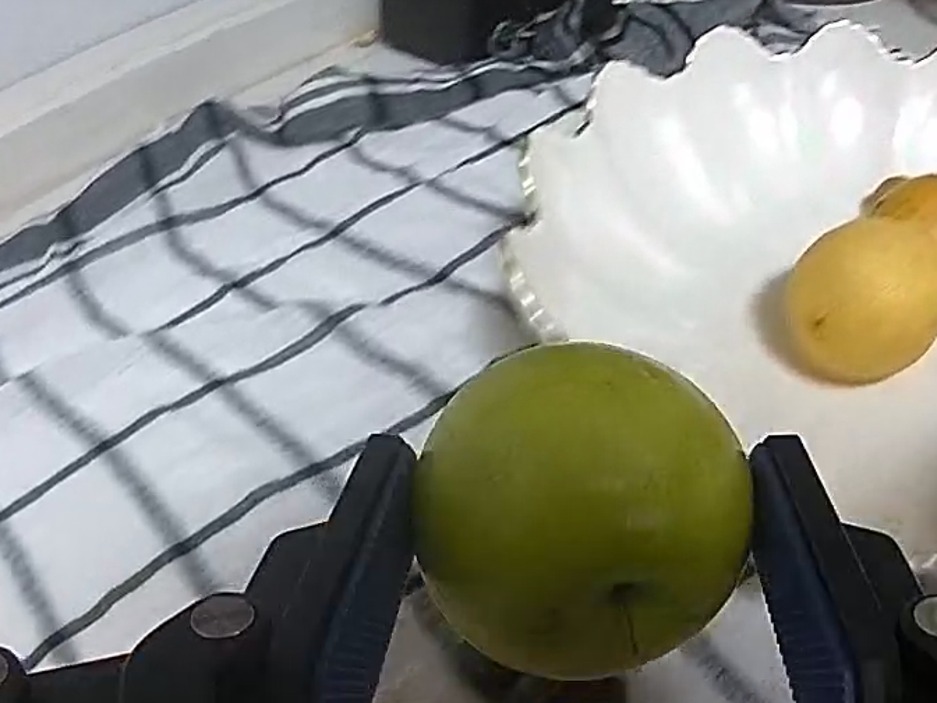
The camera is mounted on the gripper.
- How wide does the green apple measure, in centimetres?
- Approximately 4.3 centimetres
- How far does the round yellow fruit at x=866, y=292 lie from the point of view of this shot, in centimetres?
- Approximately 26.6 centimetres
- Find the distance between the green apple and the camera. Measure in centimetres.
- Approximately 9.8 centimetres
